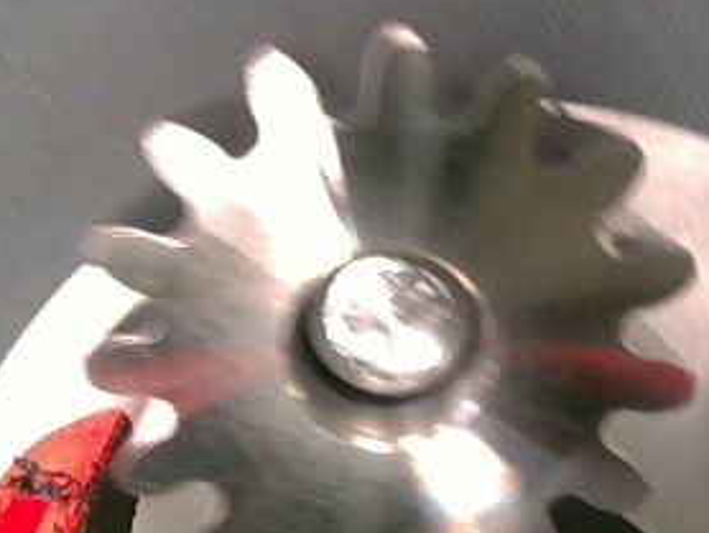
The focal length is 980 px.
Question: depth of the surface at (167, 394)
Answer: Roughly 83 mm.

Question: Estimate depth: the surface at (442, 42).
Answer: 120 mm or so.

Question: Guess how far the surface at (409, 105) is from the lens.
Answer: 79 mm from the camera.

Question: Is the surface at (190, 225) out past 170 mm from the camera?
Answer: No.

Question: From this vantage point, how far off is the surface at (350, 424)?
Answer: It's roughly 82 mm from the lens.

